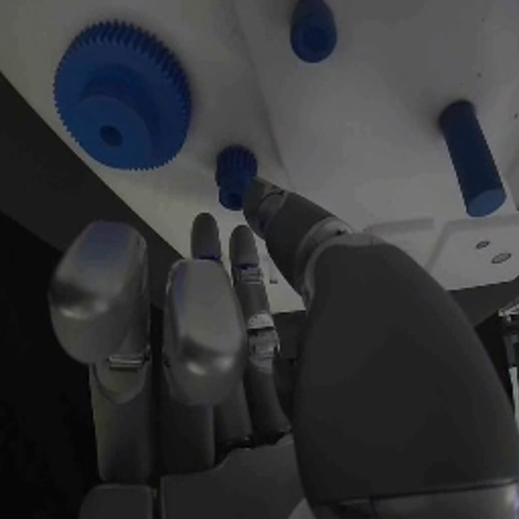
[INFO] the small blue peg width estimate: 0.020 m
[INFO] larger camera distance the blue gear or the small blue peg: the small blue peg
